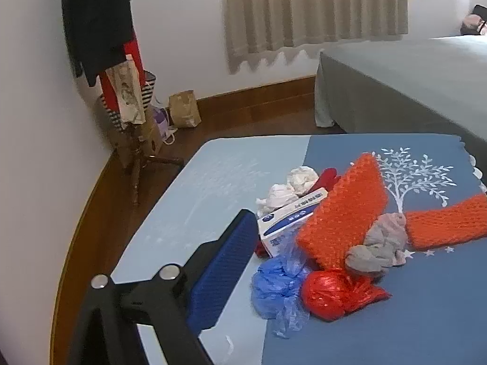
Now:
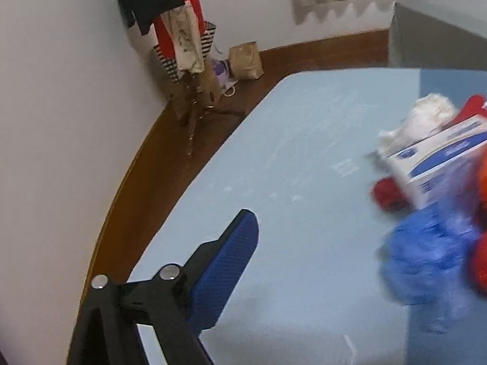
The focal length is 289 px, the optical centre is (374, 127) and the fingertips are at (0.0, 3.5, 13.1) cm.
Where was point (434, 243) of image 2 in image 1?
[277, 279]
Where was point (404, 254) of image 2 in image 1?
[258, 285]
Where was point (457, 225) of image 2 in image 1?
[294, 269]
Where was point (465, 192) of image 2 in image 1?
[298, 247]
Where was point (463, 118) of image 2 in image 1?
[313, 190]
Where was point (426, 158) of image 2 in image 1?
[277, 222]
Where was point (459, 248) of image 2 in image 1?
[295, 284]
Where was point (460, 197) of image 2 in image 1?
[296, 250]
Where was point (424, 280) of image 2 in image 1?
[268, 303]
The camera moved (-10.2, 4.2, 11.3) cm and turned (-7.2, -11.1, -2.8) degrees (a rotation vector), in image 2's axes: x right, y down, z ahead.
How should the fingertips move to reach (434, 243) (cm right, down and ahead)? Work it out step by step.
In image 1: (277, 279)
Lens distortion: too large to triangulate
Depth by eye ≈ 19.7 cm
Right of the camera ≈ 4.4 cm
Down from the camera ≈ 8.5 cm
From the fingertips = (right, down, depth) − fingertips = (4.4, 8.5, 19.7) − (0.0, 3.5, 13.1) = (4.4, 5.0, 6.6) cm
Between the fingers? no
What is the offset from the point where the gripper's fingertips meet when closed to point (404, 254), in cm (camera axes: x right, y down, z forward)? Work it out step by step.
In image 1: (258, 285)
Lens distortion: too large to triangulate
Depth by eye ≈ 19.7 cm
Right of the camera ≈ 2.2 cm
Down from the camera ≈ 9.3 cm
From the fingertips = (right, down, depth) − fingertips = (2.2, 9.3, 19.7) − (0.0, 3.5, 13.1) = (2.2, 5.8, 6.6) cm
Between the fingers? no
